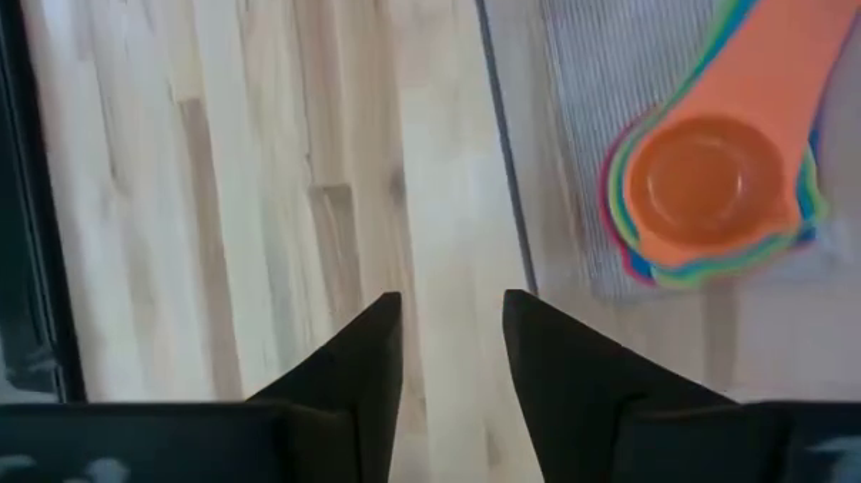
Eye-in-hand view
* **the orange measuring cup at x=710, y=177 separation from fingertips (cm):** 14.9
